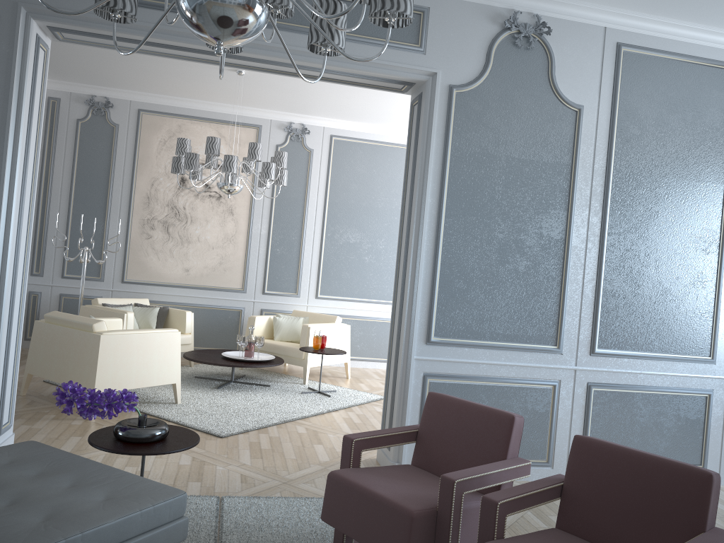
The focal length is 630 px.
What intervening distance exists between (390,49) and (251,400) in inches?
114

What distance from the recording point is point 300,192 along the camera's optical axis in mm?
6953

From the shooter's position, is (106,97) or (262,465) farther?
(106,97)

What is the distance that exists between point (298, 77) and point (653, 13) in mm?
2079

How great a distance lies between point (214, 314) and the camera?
677cm

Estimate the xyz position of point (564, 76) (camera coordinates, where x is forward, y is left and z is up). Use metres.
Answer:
(3.61, -1.17, 1.06)

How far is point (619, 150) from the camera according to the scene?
12.1 ft

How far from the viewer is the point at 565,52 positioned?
3614mm

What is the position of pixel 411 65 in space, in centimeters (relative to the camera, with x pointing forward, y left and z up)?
(343, -27, 107)

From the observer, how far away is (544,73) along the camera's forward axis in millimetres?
3590

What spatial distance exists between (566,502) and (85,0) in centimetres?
309

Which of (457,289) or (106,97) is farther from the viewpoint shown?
(106,97)

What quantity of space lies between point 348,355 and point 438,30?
370 cm

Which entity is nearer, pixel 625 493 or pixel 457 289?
pixel 625 493

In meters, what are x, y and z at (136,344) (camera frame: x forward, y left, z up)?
(4.28, 1.54, -0.57)

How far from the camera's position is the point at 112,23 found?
10.3 ft

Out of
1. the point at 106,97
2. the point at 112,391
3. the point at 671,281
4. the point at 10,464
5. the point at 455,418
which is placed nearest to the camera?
the point at 10,464

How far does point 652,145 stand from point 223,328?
468 centimetres

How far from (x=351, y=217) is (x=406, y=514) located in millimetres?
5214

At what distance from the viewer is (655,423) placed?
12.3 feet

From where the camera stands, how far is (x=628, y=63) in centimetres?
370

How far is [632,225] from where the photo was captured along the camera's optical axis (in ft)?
12.2

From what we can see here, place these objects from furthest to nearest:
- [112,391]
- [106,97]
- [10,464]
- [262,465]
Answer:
[106,97] → [262,465] → [112,391] → [10,464]
